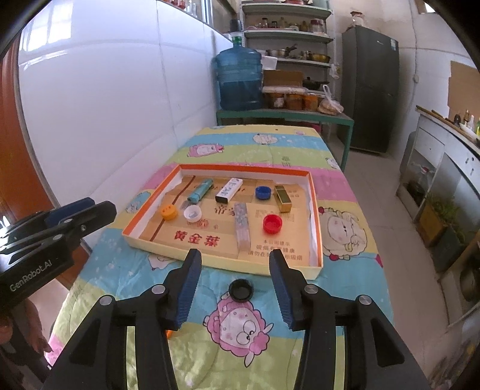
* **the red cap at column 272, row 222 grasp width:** 0.031m.
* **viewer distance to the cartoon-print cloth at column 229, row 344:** 0.164m.
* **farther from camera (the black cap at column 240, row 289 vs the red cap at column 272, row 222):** The red cap.
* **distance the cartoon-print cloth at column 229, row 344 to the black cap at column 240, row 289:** 0.072m.
